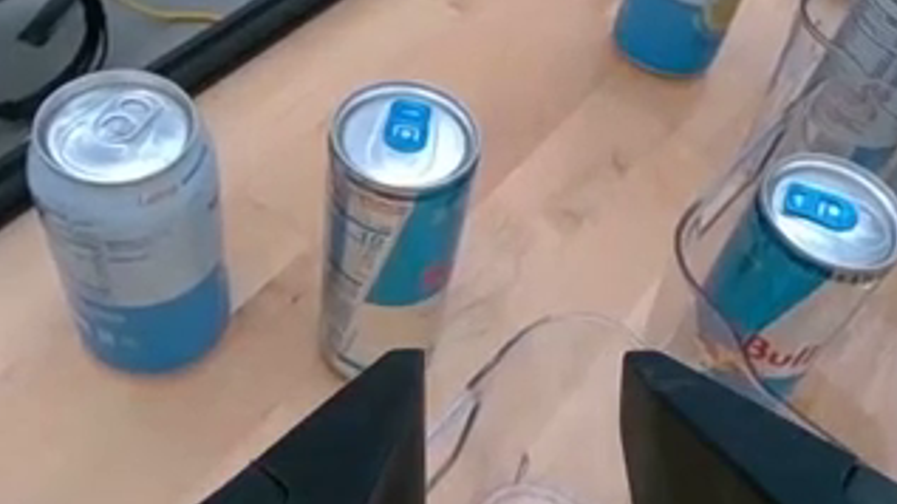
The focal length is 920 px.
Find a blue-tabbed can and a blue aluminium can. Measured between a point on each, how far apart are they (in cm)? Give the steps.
Blue-tabbed can: pixel (816, 244), depth ~ 30.4 cm
Blue aluminium can: pixel (406, 131), depth ~ 31.7 cm
Offset across the image ~ 14.2 cm
Depth offset = 31.7 - 30.4 = 1.3 cm
Total distance = sqrt(offset across the image**2 + depth offset**2) = sqrt(14.2**2 + 1.3**2) = 14.3 cm
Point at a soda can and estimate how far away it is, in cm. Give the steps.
Pixel: (123, 174)
Opposite edges: (53, 249), (219, 191)
Apparent size = sqrt((219 - 53)**2 + (249 - 191)**2) = 176 px
Physical size ~ 6.1 cm
Depth = focal length * physical size / apparent size = 920 * 6.1 / 176 = 31.9 cm
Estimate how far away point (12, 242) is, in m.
0.424
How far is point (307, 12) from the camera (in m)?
0.547
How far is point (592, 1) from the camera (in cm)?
60.0
